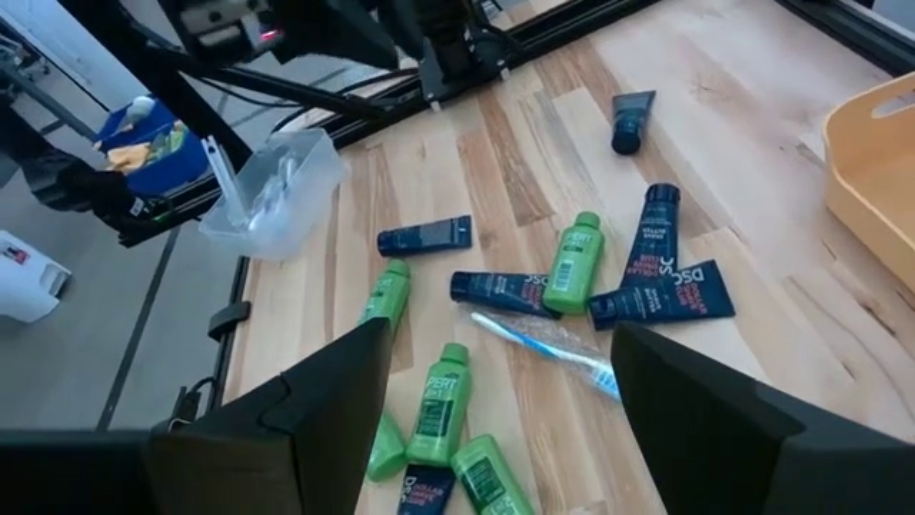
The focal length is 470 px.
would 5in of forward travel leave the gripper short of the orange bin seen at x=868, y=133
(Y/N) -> Y
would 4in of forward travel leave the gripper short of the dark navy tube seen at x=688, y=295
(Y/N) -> Y
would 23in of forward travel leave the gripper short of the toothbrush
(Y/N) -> N
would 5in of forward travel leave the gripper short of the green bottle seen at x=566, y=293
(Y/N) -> Y
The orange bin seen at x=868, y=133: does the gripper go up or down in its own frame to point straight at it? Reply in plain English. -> In gripper coordinates, pointing straight at the orange bin seen at x=868, y=133 requires the gripper to move up.
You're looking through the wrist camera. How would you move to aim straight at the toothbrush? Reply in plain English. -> 3in to the right and 6in down should do it.
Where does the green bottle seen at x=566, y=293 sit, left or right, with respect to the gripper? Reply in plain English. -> The answer is right.
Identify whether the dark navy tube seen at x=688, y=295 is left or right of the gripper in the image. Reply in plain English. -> right
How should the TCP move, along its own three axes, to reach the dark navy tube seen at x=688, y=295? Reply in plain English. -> In the gripper frame, the offset from the fingertips to the dark navy tube seen at x=688, y=295 is 7in to the right, 4in down and 9in forward.
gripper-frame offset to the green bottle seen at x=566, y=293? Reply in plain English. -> In the end effector's own frame, reaching the green bottle seen at x=566, y=293 takes a move of 3in to the right, 4in down and 10in forward.
